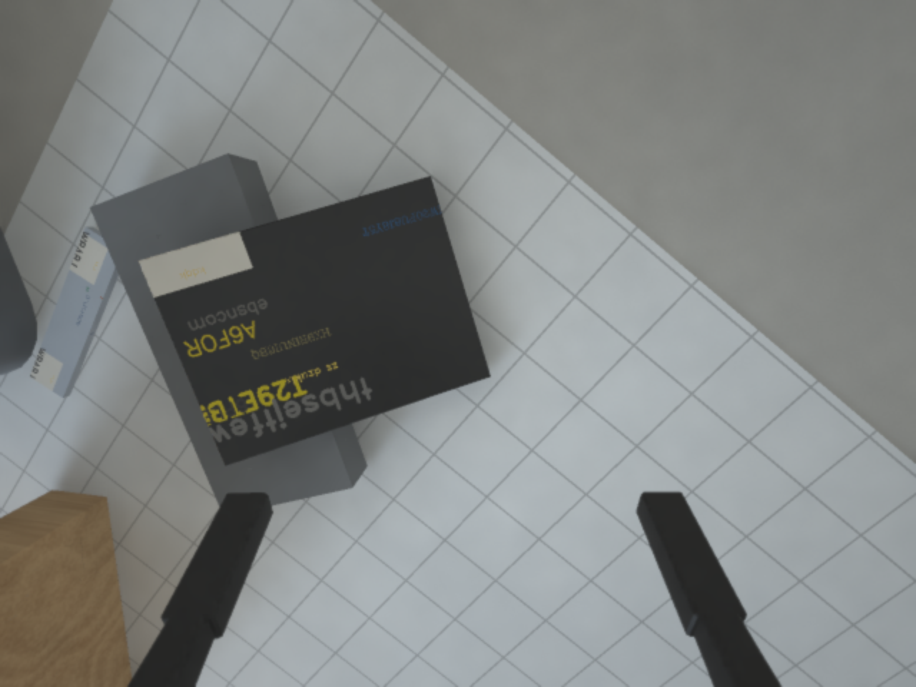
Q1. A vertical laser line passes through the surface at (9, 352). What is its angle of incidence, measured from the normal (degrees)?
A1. 90 deg

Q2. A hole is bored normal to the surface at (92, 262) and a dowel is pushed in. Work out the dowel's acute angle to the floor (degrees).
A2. 90 deg

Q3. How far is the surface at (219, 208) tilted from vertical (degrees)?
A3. 90 deg

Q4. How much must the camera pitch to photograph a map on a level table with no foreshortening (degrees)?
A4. 15 deg

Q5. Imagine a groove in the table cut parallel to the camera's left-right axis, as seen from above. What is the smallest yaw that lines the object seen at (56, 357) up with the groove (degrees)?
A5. 58 deg

